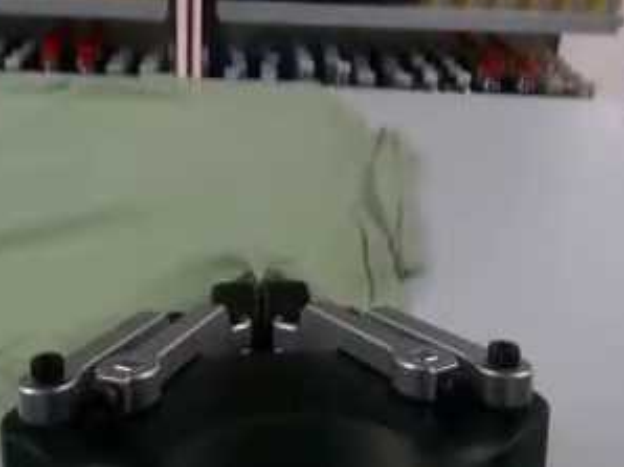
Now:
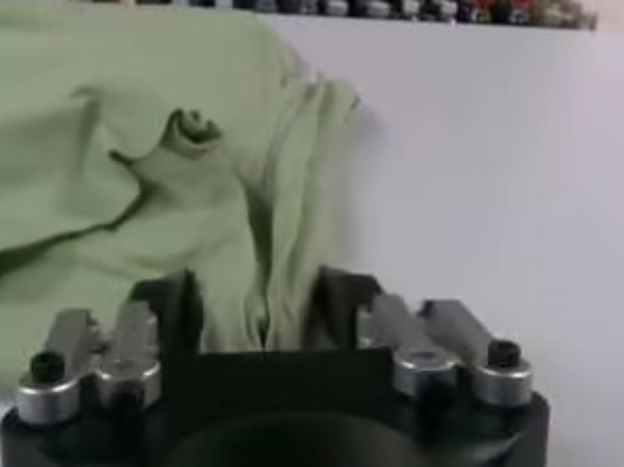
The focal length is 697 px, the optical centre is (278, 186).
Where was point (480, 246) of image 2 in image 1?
[476, 225]
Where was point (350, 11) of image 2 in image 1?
[378, 82]
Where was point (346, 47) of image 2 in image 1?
[387, 110]
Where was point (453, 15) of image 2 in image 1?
[467, 85]
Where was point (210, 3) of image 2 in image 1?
[257, 75]
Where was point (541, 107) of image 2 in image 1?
[521, 150]
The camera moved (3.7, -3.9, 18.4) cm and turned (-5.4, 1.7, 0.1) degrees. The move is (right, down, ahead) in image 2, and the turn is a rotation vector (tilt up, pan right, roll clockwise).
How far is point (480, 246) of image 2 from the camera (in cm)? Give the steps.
Match in image 1: (476, 225)
Lens distortion: small
Without the rotation = (476, 225) rotated by (5.4, -1.7, -0.1) degrees = (454, 159)
Disparity in y = 159 - 246 = -87 px
Pixels from centre = 159 - 186 = -27 px
Depth = (focal length * move down - pixels from centre * move ahead) / disparity = (697 * (-3.9) - (-27) * 18.4) / (-87) = (-2718.3 - (-496.8)) / (-87) = -2221.5 / (-87) = 25.5 cm
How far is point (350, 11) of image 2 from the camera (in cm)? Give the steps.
Match in image 1: (378, 82)
Lens distortion: small
Without the rotation = (378, 82) rotated by (5.4, -1.7, -0.1) degrees = (358, 14)
Disparity in x = 358 - 350 = 8 px, too small to triangulate
Estimated depth: about 136.2 cm
